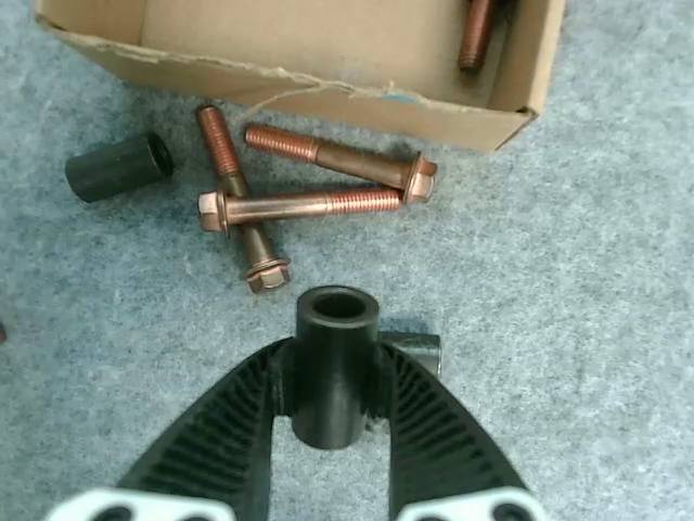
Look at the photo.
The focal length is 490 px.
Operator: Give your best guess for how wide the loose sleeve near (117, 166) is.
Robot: 0.018 m
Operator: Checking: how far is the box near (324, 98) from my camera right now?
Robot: 0.161 m
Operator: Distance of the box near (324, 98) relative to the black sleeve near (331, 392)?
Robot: 0.098 m
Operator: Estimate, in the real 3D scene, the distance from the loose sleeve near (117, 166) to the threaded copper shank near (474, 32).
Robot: 0.144 m
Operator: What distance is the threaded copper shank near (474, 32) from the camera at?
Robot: 0.186 m
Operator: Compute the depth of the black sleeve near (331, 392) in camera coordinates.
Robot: 0.110 m
